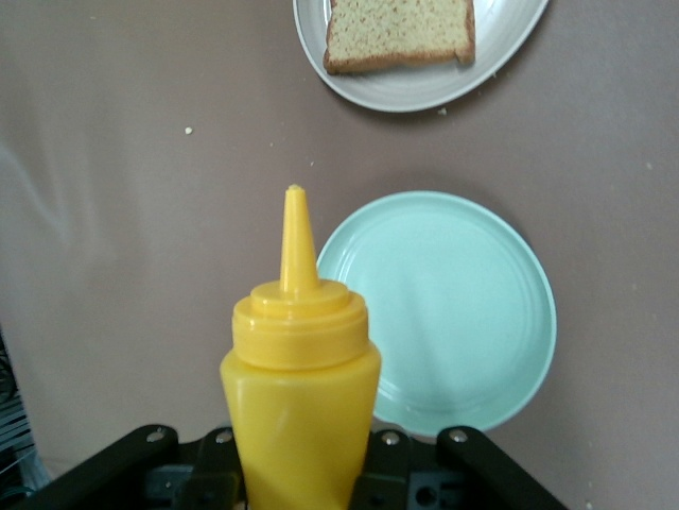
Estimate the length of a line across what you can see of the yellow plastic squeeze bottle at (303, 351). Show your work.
Real span ≈ 3.5 cm
Edge pixels: (233, 340), (379, 365)
Span in pixels = √((379 − 233)² + (365 − 340)²) = 148 px
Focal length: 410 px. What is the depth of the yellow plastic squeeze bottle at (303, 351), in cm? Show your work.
Depth = focal length × real span ÷ span in pixels = 410 × 3.5 ÷ 148 = 9.7 cm
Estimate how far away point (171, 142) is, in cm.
45.0
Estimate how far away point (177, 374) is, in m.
0.499
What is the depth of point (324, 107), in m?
0.365
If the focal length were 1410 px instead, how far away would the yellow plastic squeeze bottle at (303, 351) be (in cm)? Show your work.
Depth = focal length × real span ÷ span in pixels = 1410 × 3.5 ÷ 148 = 33.3 cm
